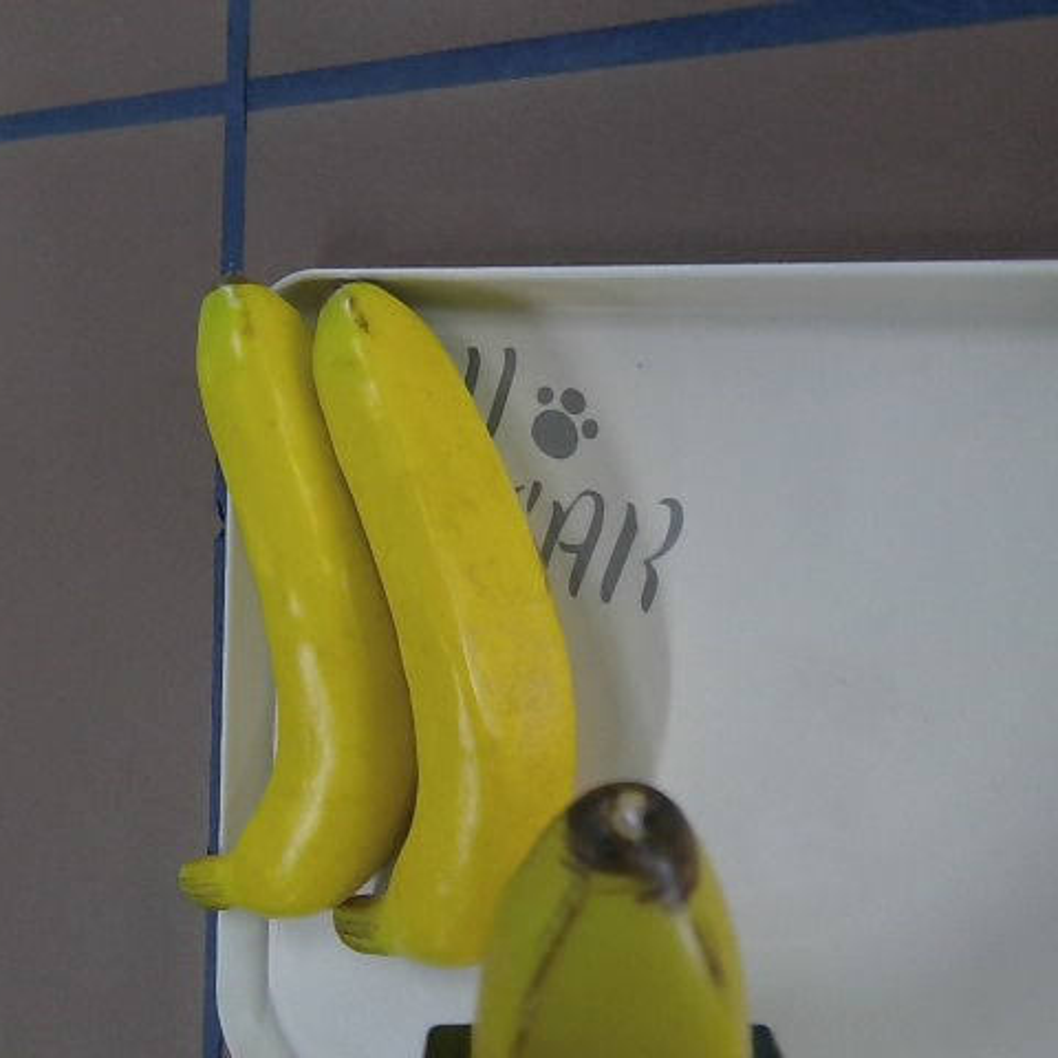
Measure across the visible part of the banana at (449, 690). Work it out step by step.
Real size ≈ 16.6 cm
Edges: (437, 339), (459, 965)
Size in the image = √((459 − 437)² + (965 − 339)²) = 626 px
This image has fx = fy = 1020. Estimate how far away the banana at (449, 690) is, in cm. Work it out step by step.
Distance from the camera = focal length × real size / size in the image = 1020 × 16.6 / 626 = 27.0 cm
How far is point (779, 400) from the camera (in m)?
0.239
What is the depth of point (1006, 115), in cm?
21.1
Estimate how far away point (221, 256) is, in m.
0.334
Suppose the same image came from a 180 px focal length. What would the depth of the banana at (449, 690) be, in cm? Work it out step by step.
Distance from the camera = focal length × real size / size in the image = 180 × 16.6 / 626 = 4.8 cm
